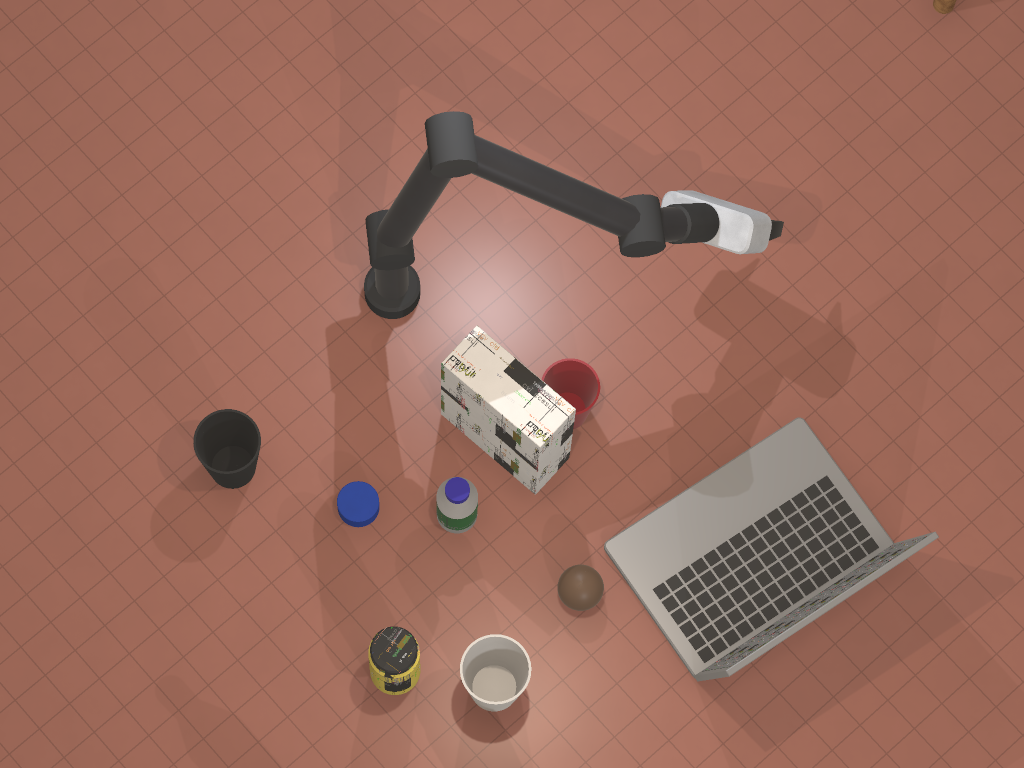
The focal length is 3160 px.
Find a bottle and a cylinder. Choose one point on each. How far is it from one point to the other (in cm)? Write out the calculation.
Bottle: at (457, 505), depth ~ 380.5 cm
Cylinder: at (358, 504), depth ~ 387.3 cm
Gap in the image plane ~ 12.3 cm
Depth gap = 387.3 - 380.5 = 6.8 cm
Total distance = sqrt(gap in the image plane**2 + depth gap**2) = sqrt(12.3**2 + 6.8**2) = 14.1 cm
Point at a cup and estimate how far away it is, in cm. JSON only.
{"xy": [495, 671], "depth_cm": 383.6}
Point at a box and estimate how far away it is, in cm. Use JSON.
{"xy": [506, 409], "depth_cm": 372.7}
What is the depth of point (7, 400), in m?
3.933
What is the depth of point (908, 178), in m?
4.049
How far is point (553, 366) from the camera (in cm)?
386.0
